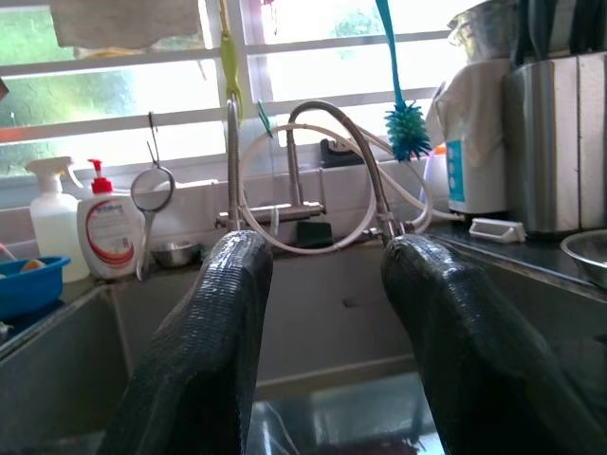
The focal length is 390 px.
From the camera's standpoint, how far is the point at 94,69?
25.76 inches

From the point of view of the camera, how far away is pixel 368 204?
69.7cm

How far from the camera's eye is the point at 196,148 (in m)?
0.71

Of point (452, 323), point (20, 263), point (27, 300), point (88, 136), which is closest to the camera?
point (452, 323)

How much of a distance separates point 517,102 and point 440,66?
0.760ft

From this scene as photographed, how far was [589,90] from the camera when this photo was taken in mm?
467

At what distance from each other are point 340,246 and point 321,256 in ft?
0.12

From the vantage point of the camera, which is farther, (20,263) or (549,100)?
(20,263)

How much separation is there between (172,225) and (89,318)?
197 millimetres

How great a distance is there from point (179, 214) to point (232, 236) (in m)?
0.59

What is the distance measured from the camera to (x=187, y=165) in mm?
721

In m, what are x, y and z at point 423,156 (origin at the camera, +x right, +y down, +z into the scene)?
(0.210, -0.121, 0.686)

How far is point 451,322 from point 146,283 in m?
0.61

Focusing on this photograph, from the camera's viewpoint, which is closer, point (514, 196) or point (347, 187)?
point (514, 196)

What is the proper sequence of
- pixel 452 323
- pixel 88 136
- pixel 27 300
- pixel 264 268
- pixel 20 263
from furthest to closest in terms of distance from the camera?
pixel 88 136, pixel 20 263, pixel 27 300, pixel 264 268, pixel 452 323

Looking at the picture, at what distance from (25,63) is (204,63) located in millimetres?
289

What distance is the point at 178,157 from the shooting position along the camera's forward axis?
0.71 m

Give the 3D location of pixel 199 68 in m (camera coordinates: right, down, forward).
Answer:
(-0.190, -0.279, 0.683)

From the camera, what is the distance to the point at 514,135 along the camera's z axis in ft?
1.74

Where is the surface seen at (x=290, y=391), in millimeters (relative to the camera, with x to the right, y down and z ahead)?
(-25, 271, 616)

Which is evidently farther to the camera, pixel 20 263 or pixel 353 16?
pixel 353 16

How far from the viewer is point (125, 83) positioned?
2.273ft

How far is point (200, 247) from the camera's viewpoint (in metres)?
0.64
